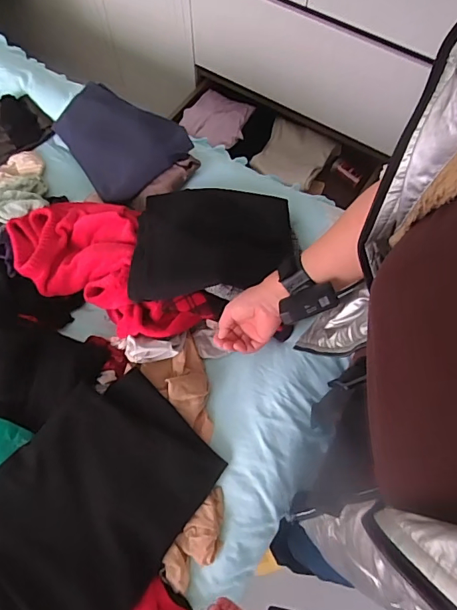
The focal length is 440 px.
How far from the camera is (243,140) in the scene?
1609 millimetres

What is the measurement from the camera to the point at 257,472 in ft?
2.416

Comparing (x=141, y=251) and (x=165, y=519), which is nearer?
(x=165, y=519)

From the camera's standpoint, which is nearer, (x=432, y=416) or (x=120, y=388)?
(x=432, y=416)

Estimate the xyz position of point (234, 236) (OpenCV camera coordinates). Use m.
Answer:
(0.013, -0.138, 0.886)

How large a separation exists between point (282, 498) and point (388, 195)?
23.34 inches

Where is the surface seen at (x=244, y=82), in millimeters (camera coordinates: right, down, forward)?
(60, -814, 1619)

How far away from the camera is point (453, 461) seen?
0.776ft

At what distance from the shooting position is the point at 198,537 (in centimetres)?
68.0

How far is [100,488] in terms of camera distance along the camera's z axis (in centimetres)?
67.9

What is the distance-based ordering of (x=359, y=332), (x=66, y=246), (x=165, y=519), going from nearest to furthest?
(x=359, y=332)
(x=165, y=519)
(x=66, y=246)

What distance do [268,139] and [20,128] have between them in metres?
0.906

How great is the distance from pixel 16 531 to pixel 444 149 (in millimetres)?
691

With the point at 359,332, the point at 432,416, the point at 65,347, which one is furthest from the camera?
the point at 65,347

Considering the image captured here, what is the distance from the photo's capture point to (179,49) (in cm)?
163.1

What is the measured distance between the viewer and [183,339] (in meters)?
0.810

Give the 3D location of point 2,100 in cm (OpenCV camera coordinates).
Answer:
(-57.2, -51.6, 113.2)

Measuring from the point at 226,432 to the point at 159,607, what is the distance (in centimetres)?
27.4

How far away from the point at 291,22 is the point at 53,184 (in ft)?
3.126

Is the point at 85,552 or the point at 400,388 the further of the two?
the point at 85,552

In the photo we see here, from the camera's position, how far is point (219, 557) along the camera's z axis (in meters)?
0.684

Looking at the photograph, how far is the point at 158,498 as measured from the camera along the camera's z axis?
704mm

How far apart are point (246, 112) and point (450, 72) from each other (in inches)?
60.02
